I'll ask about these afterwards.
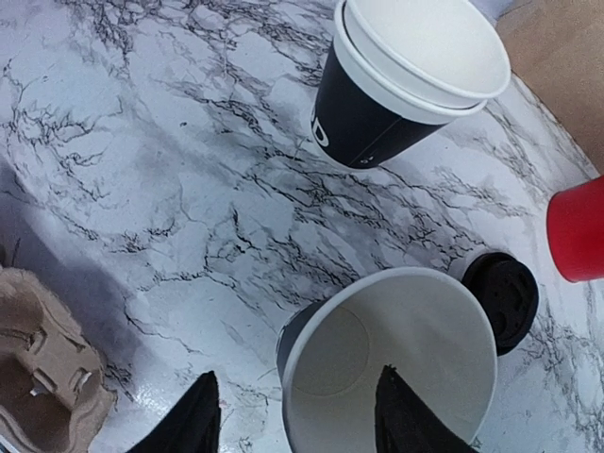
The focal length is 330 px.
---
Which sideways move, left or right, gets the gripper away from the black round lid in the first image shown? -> left
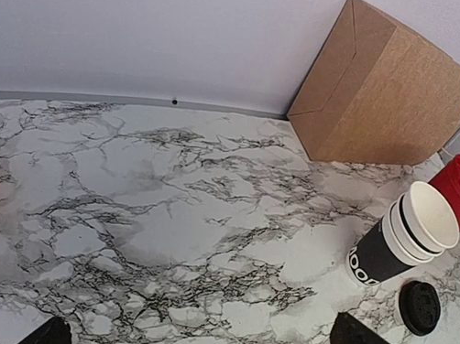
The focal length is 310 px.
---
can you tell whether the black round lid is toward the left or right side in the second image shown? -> right
